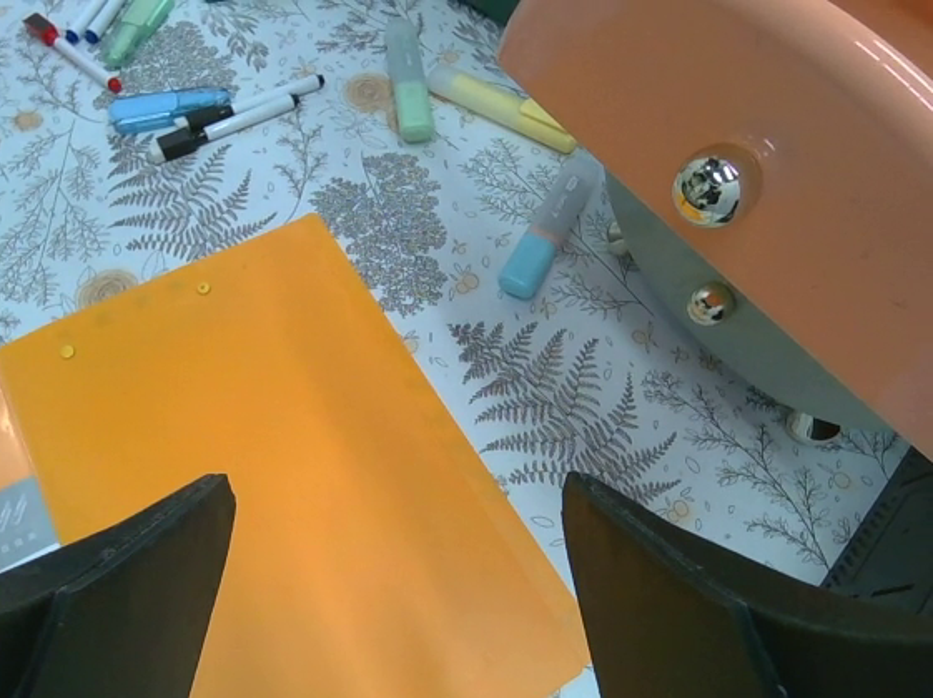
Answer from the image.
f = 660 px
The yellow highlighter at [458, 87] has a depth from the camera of 462 mm.
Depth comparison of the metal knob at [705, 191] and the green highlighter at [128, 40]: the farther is the green highlighter.
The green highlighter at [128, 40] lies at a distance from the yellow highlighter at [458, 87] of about 253 mm.
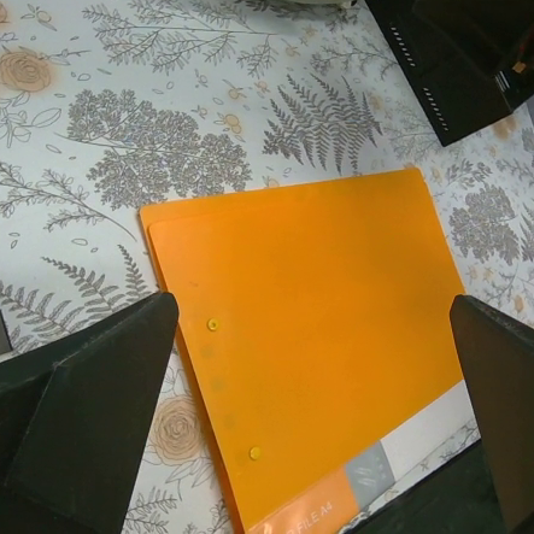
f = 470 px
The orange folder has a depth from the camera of 373 mm.
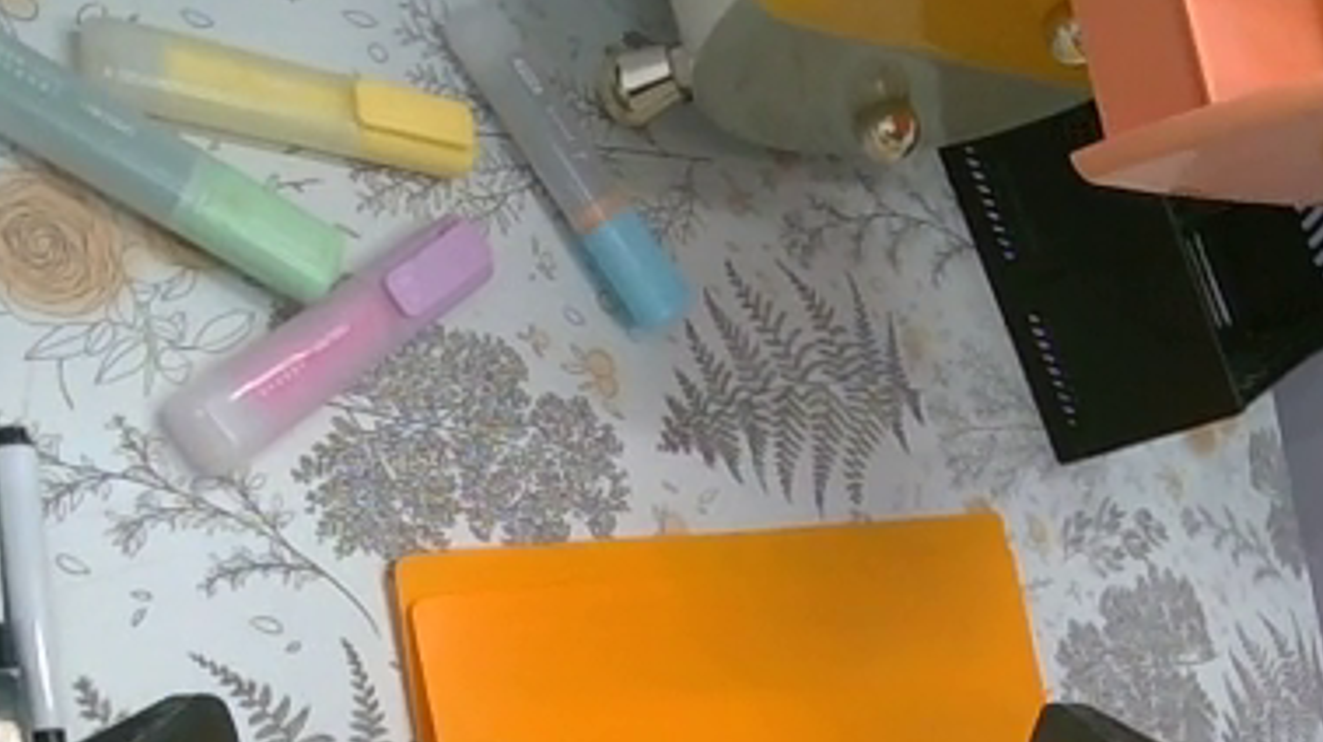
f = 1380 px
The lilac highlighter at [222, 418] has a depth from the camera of 346 mm.
